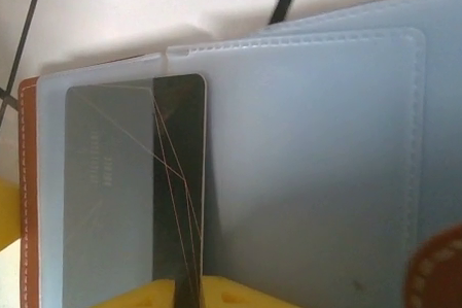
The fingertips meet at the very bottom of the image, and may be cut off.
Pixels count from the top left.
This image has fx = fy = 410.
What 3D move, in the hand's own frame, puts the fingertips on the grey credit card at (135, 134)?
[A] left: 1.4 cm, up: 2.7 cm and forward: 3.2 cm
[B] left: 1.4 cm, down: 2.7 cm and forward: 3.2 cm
A
